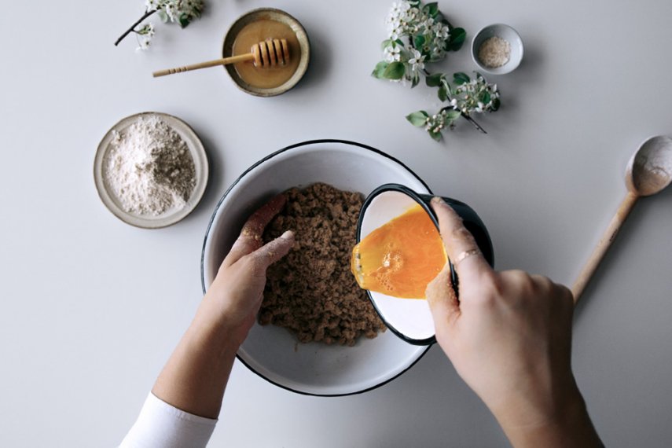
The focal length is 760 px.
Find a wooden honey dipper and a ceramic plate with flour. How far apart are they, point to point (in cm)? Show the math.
Wooden honey dipper: at (256, 54), depth ~ 86.5 cm
Ceramic plate with flour: at (151, 170), depth ~ 85.0 cm
Offset in the image plane ~ 17.6 cm
Depth offset = 86.5 - 85.0 = 1.5 cm
Total distance = sqrt(offset in the image plane**2 + depth offset**2) = sqrt(17.6**2 + 1.5**2) = 17.7 cm
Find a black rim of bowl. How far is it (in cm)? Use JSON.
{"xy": [236, 183], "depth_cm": 81.0}
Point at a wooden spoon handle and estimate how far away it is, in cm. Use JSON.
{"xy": [603, 245], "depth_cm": 89.7}
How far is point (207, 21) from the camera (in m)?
0.893
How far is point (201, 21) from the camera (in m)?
0.892
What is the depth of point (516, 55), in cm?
88.9
